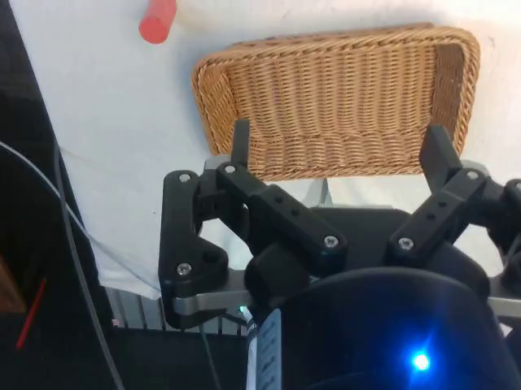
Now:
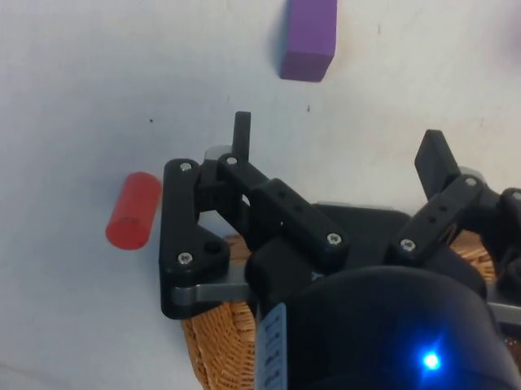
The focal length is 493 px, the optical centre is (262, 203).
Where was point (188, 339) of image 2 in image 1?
[202, 120]
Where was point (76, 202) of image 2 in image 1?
[117, 19]
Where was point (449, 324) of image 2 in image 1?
on the gripper
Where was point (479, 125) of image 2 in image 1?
out of view
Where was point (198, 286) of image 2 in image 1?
moved
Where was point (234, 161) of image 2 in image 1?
moved
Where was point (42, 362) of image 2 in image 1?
[103, 161]
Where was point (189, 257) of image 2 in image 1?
moved
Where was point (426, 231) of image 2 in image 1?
on the gripper
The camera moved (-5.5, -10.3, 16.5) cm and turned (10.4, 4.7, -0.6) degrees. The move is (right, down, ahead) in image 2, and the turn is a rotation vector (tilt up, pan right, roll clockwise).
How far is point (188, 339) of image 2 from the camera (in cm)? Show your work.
Match in image 1: (202, 120)
Lens distortion: small
Without the rotation = (202, 120) rotated by (-10.4, -4.7, 0.6) degrees = (162, 209)
Disparity in y = 209 - 339 = -130 px
Pixels from centre = 209 - 203 = 6 px
Depth = (focal length * move down - pixels from centre * move ahead) / disparity = (493 * (-10.3) - 6 * 16.5) / (-130) = (-5077.9 - 99) / (-130) = -5176.9 / (-130) = 39.8 cm
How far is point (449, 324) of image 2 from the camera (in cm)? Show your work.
Match in image 1: it moves with the camera, so can't triangulate
Depth: about 10.7 cm
